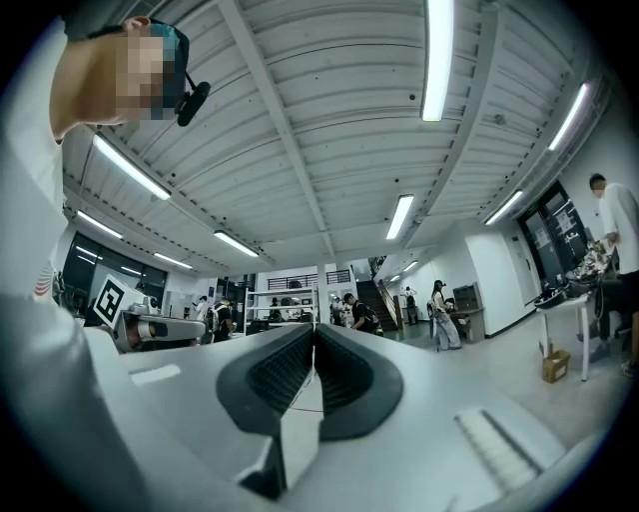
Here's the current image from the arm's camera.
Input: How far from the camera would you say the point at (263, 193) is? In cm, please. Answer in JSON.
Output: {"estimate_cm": 218.5}
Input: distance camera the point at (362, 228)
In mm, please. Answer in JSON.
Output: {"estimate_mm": 3319}
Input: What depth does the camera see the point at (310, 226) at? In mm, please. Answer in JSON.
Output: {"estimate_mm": 3106}
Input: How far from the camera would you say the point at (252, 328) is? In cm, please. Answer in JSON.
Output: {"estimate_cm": 239.1}
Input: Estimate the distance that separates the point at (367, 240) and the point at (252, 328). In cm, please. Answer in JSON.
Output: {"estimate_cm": 333.7}
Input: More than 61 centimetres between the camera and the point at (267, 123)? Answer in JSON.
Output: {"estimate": true}
